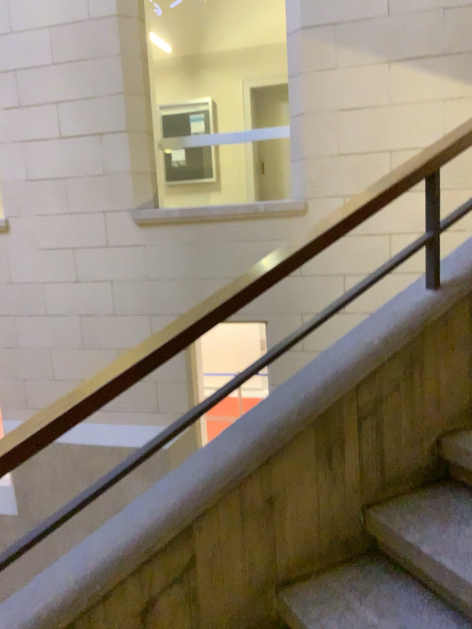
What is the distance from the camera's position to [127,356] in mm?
1342

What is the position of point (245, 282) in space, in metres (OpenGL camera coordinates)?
(0.03, 0.07, -1.46)

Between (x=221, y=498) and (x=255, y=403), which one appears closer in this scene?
(x=221, y=498)

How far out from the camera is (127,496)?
5.12 feet

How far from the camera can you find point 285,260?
58.3 inches

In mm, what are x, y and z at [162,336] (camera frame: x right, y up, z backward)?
(-190, -76, -1377)

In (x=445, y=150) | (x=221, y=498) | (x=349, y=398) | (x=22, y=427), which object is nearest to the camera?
(x=22, y=427)

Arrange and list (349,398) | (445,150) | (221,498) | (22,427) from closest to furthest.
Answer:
(22,427) → (221,498) → (349,398) → (445,150)

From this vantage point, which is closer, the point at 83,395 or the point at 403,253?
the point at 83,395

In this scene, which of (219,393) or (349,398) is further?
(349,398)

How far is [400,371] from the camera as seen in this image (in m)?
1.65

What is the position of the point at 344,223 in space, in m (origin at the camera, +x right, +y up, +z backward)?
(0.33, 0.25, -1.57)

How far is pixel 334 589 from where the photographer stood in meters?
1.47

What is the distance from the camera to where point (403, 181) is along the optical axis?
1.67 meters

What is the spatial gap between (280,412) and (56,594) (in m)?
0.74

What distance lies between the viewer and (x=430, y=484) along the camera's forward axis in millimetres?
1747

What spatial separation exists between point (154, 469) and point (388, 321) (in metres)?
0.89

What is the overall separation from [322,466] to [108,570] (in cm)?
65

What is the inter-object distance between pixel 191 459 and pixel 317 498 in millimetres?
388

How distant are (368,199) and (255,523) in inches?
39.6

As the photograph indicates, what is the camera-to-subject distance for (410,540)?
1.45 metres

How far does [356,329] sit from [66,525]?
1.08 meters

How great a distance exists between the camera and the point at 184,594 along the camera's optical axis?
54.9 inches
